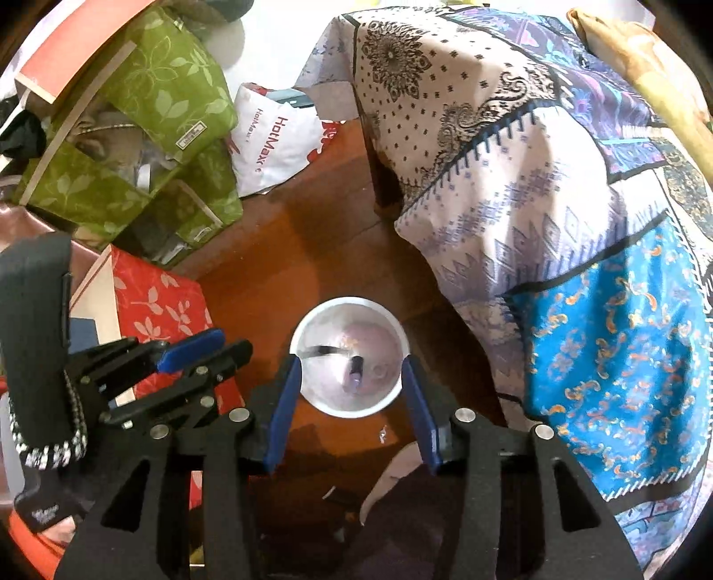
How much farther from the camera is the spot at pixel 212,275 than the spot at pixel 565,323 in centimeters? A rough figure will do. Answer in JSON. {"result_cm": 55}
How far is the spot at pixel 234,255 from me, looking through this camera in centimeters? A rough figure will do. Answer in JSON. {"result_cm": 71}
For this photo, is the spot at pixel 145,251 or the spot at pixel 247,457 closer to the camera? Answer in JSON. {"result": "spot at pixel 247,457"}
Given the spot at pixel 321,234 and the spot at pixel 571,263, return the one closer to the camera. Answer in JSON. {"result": "spot at pixel 571,263"}
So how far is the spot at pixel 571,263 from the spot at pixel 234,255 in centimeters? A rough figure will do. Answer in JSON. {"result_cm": 74}
